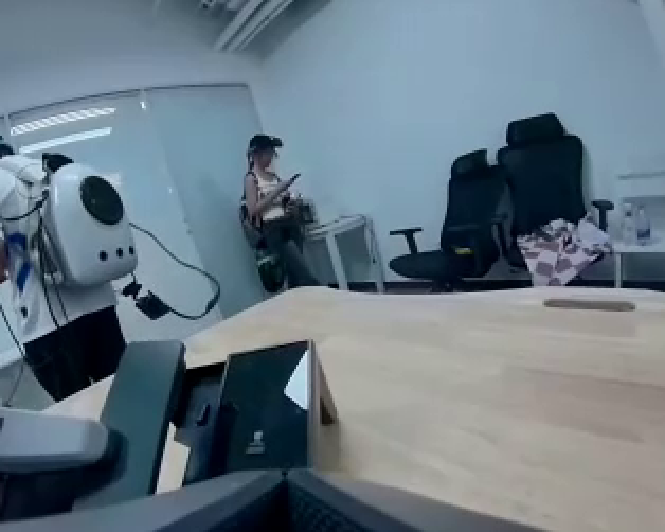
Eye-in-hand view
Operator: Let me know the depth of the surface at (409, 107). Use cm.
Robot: Looks like 233.3 cm.
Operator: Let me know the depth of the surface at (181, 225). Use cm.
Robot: Looks like 251.8 cm.
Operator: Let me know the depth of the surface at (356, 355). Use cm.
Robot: Looks like 40.0 cm.
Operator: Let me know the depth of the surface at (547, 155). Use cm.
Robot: Looks like 176.2 cm.
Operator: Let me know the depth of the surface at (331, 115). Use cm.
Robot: Looks like 277.9 cm.
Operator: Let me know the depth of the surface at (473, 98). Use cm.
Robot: Looks like 203.5 cm.
